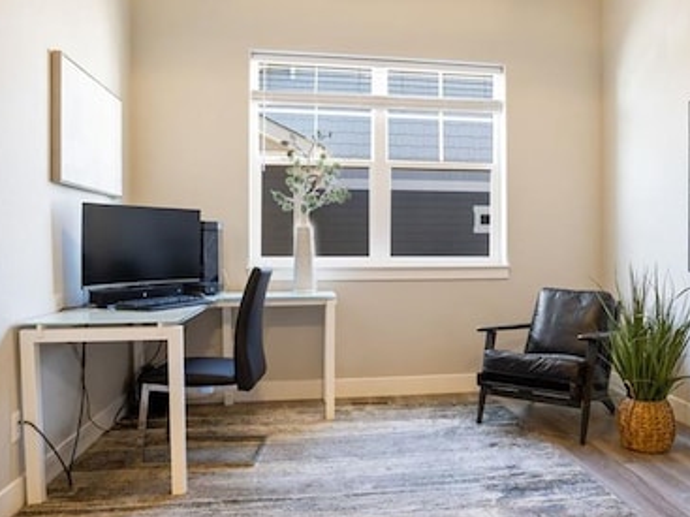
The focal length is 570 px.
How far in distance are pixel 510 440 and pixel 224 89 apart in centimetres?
292

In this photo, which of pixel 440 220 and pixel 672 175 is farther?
pixel 440 220

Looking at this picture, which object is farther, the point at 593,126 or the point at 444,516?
the point at 593,126

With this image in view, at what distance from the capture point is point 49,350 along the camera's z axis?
2.83 meters

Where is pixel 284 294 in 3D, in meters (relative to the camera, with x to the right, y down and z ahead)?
(-0.37, 0.23, 3.80)

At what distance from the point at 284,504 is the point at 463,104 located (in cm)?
300

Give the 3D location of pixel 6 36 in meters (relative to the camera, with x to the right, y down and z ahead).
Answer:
(-1.30, -0.87, 2.43)

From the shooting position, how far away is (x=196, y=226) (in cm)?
356

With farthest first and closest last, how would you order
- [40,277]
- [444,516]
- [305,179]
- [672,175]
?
[305,179] → [672,175] → [40,277] → [444,516]

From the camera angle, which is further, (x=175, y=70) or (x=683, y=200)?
(x=175, y=70)

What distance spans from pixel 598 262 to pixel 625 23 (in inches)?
69.0

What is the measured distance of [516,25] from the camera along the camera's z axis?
4099mm

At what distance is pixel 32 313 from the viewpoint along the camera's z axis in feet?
8.76

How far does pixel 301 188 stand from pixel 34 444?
209 centimetres

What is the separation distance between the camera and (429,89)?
13.8 feet

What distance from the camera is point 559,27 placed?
412cm

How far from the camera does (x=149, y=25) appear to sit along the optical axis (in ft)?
13.1

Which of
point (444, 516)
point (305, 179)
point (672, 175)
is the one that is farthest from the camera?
point (305, 179)

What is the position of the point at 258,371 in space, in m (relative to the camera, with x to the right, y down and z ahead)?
(-0.43, 0.58, 3.08)

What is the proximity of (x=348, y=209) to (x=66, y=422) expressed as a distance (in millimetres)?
2162

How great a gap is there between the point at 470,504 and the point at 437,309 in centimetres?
192

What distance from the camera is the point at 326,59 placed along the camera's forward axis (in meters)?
4.12

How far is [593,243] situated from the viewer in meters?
4.20
